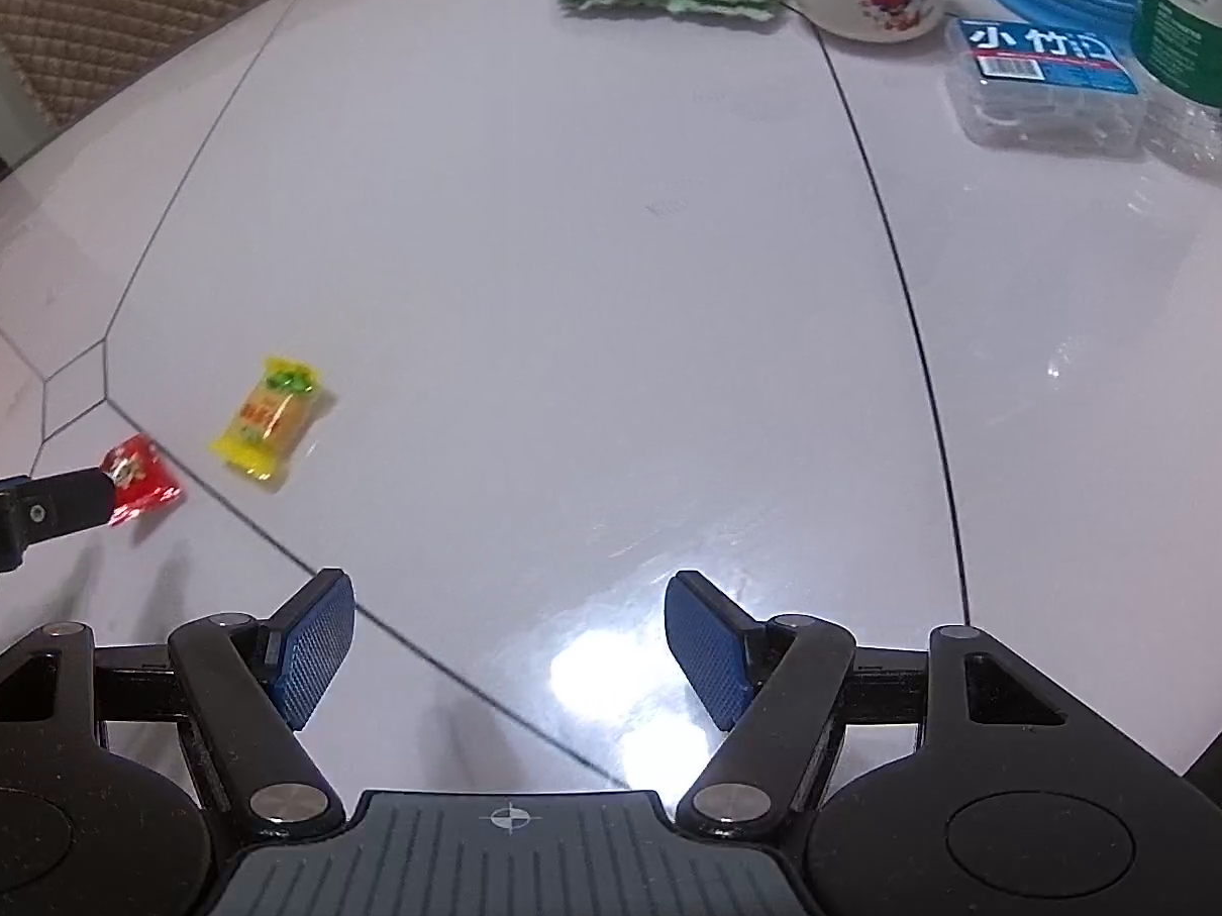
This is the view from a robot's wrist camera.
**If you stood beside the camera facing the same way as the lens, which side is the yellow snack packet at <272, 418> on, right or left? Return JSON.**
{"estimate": "left"}

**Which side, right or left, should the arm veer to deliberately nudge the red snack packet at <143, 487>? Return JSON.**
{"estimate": "left"}

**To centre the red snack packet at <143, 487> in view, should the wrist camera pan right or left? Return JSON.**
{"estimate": "left"}

